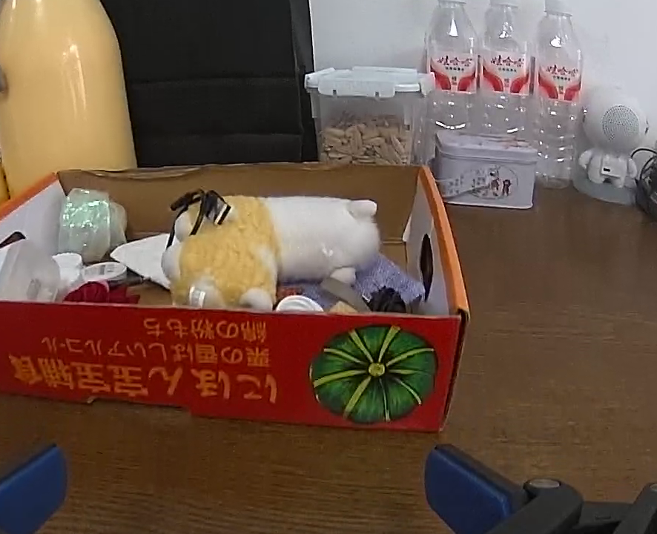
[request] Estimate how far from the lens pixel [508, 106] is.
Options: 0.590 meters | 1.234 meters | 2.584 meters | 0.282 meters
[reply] 0.590 meters
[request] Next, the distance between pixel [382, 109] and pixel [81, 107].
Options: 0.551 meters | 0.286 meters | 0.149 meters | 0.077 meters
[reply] 0.286 meters
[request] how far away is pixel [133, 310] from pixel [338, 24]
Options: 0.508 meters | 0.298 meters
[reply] 0.508 meters
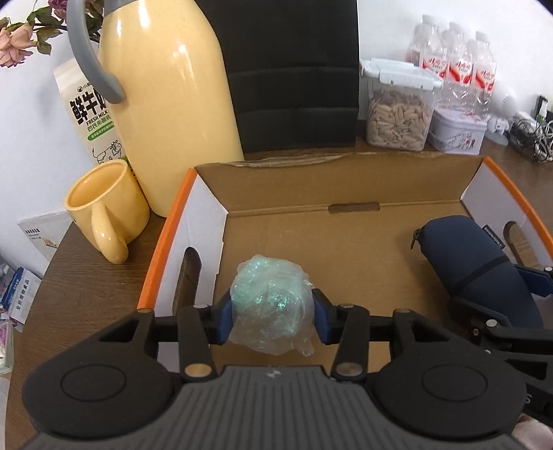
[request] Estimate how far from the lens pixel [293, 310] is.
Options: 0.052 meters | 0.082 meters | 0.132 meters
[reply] 0.132 meters
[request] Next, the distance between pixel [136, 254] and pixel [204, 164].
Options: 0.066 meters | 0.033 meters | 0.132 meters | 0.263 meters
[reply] 0.132 meters
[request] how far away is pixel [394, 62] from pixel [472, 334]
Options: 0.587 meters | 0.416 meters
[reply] 0.416 meters
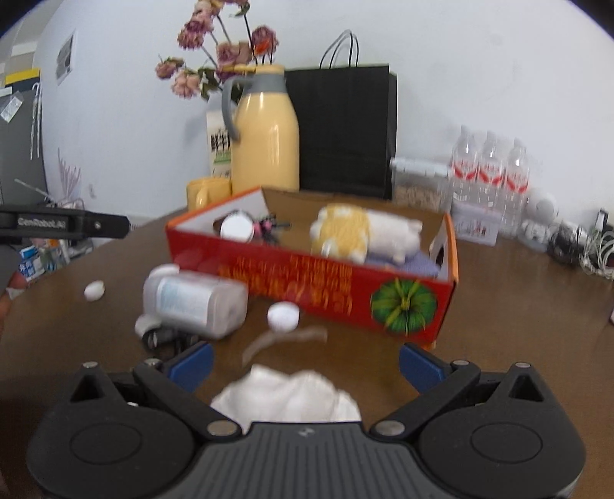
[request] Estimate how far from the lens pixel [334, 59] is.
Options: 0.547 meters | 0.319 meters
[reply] 0.547 meters
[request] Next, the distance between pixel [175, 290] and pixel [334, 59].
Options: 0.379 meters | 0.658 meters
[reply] 0.658 meters
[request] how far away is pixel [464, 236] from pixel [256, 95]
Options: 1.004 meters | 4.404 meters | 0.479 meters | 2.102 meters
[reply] 0.479 meters
